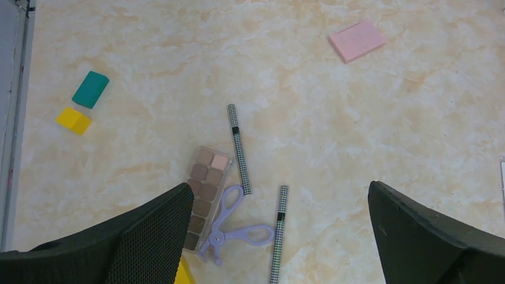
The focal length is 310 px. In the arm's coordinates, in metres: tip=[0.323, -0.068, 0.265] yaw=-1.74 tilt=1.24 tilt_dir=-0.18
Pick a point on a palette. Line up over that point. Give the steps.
Palette: pixel (207, 173)
Where the gripper would land: (273, 236)
Error right in the picture ≈ -0.086 m
Error up in the picture ≈ 0.079 m
Picture right, in the arm's axes = (cos(yaw), sin(yaw)) = (cos(-1.74), sin(-1.74)) = (-0.168, -0.986)
Picture up, in the arm's axes = (-sin(yaw), cos(yaw)) = (0.986, -0.168)
Move = error right · picture right + error up · picture up = -0.086 · (-0.168, -0.986) + 0.079 · (0.986, -0.168) = (0.092, 0.072) m
Goal = tip + move = (0.323, -0.068) + (0.092, 0.072) = (0.415, 0.004) m
Length of the move = √(0.092² + 0.072²) = 0.117 m
Lined up before moving (within 0.02 m)? 0.117 ≥ 0.02, so no
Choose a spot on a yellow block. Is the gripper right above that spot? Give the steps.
Yellow block: pixel (70, 118)
Where the gripper would land: (273, 236)
Error right in the picture ≈ -0.266 m
Error up in the picture ≈ 0.142 m
Picture right, in the arm's axes = (cos(yaw), sin(yaw)) = (cos(-1.74), sin(-1.74)) = (-0.168, -0.986)
Picture up, in the arm's axes = (-sin(yaw), cos(yaw)) = (0.986, -0.168)
Move = error right · picture right + error up · picture up = -0.266 · (-0.168, -0.986) + 0.142 · (0.986, -0.168) = (0.185, 0.238) m
Goal = tip + move = (0.323, -0.068) + (0.185, 0.238) = (0.508, 0.170) m
Length of the move = √(0.185² + 0.238²) = 0.301 m
Lined up (within 0.02 m)? 0.301 ≥ 0.02, so no
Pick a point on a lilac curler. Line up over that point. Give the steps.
Lilac curler: pixel (218, 237)
Where the gripper would land: (273, 236)
Error right in the picture ≈ -0.067 m
Error up in the picture ≈ -0.002 m
Picture right, in the arm's axes = (cos(yaw), sin(yaw)) = (cos(-1.74), sin(-1.74)) = (-0.168, -0.986)
Picture up, in the arm's axes = (-sin(yaw), cos(yaw)) = (0.986, -0.168)
Move = error right · picture right + error up · picture up = -0.067 · (-0.168, -0.986) + (-0.002) · (0.986, -0.168) = (0.009, 0.066) m
Goal = tip + move = (0.323, -0.068) + (0.009, 0.066) = (0.332, -0.002) m
Length of the move = √(0.009² + 0.066²) = 0.067 m
Lined up before moving (within 0.02 m)? 0.067 ≥ 0.02, so no
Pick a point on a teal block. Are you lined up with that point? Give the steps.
Teal block: pixel (89, 91)
Where the gripper would land: (273, 236)
Error right in the picture ≈ -0.257 m
Error up in the picture ≈ 0.188 m
Picture right, in the arm's axes = (cos(yaw), sin(yaw)) = (cos(-1.74), sin(-1.74)) = (-0.168, -0.986)
Picture up, in the arm's axes = (-sin(yaw), cos(yaw)) = (0.986, -0.168)
Move = error right · picture right + error up · picture up = -0.257 · (-0.168, -0.986) + 0.188 · (0.986, -0.168) = (0.229, 0.222) m
Goal = tip + move = (0.323, -0.068) + (0.229, 0.222) = (0.552, 0.154) m
Length of the move = √(0.229² + 0.222²) = 0.319 m
Lined up (within 0.02 m)? 0.319 ≥ 0.02, so no
